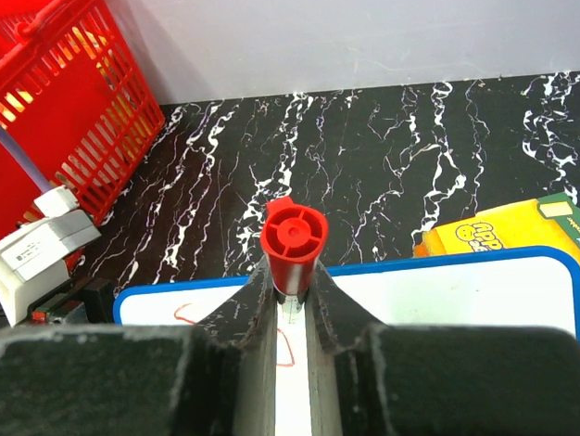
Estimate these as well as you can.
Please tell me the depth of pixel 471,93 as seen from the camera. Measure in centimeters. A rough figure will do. about 49 centimeters
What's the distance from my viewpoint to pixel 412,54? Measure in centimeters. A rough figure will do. about 50 centimeters
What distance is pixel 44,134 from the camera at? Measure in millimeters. about 442 millimeters
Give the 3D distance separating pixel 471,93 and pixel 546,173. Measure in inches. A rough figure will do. about 6 inches
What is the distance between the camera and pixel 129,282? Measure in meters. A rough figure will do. about 0.48 meters
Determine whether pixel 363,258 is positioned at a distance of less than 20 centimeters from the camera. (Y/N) N
